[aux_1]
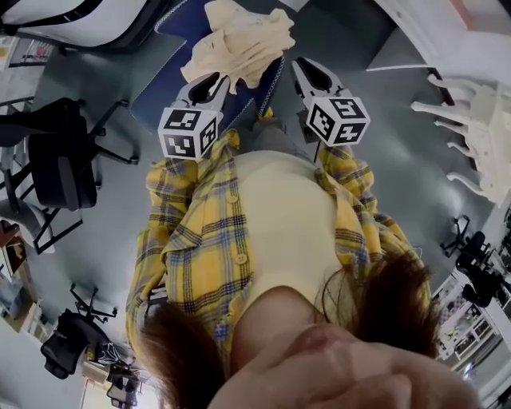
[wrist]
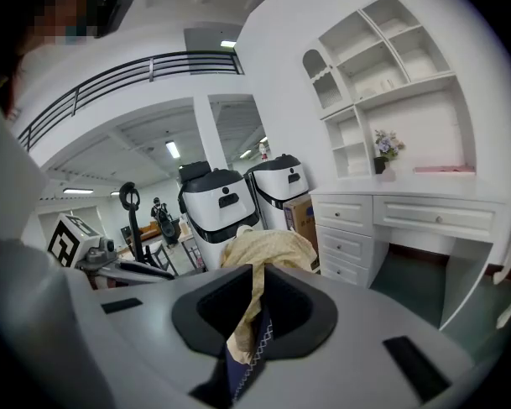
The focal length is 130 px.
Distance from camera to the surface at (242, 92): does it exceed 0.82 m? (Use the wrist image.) yes
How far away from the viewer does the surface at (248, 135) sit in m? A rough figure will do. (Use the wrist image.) 4.3
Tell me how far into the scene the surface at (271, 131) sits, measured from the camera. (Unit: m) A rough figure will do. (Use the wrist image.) 1.7
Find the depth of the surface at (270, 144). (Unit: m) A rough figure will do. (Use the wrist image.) 1.8
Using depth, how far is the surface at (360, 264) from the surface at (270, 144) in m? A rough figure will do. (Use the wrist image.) 1.8
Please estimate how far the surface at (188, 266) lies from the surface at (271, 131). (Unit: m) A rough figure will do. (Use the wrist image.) 2.7
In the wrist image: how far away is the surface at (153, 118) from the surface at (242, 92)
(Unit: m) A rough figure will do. 1.7
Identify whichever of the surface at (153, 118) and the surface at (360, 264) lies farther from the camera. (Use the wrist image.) surface at (153, 118)
